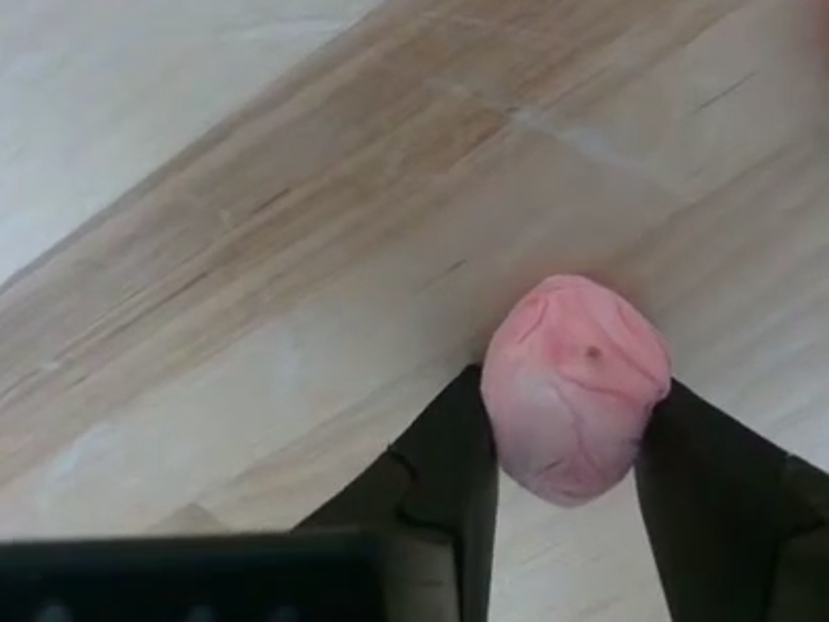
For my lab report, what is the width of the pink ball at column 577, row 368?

2.3 cm.

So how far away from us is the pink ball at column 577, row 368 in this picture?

8.4 cm.

